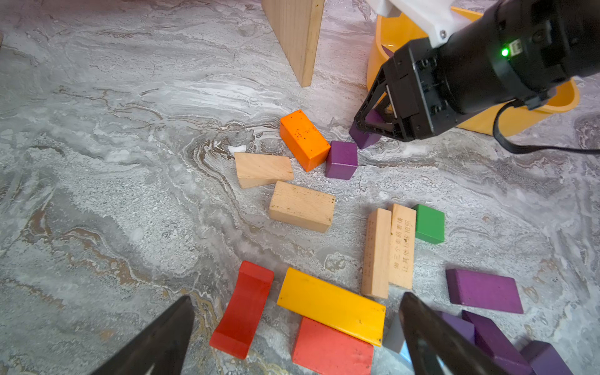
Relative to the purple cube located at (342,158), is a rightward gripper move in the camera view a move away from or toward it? toward
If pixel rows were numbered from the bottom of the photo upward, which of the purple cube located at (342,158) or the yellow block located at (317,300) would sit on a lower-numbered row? the yellow block
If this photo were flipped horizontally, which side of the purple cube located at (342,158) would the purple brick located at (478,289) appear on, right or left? left
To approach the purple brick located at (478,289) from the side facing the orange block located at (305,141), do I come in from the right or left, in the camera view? left
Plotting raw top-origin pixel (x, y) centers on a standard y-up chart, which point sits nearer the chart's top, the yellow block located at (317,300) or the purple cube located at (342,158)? the yellow block
